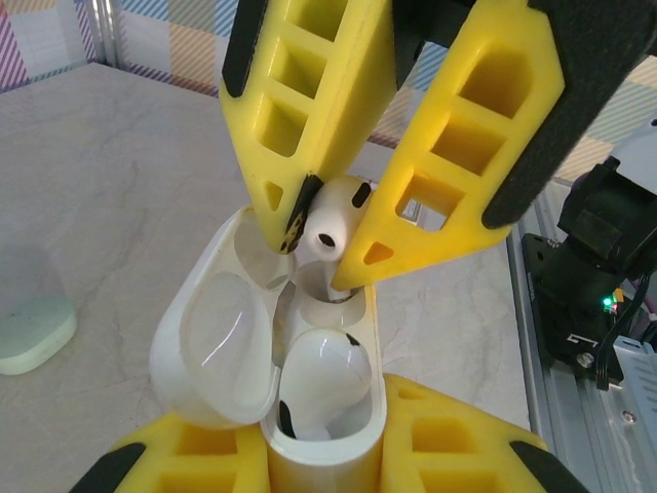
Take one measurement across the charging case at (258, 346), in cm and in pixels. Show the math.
Real span: about 3.9 cm
Opposite edges: (176, 293), (383, 427)
Apparent span = sqrt((383 - 176)^2 + (427 - 293)^2) = 247 px
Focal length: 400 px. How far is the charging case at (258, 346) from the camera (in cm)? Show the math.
Depth = focal length * real span / apparent span = 400 * 3.9 / 247 = 6.3 cm
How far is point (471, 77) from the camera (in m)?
0.069
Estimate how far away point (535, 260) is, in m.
0.461
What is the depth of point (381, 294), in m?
0.389
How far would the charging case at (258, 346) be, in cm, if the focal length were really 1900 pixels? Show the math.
Depth = focal length * real span / apparent span = 1900 * 3.9 / 247 = 30.0 cm
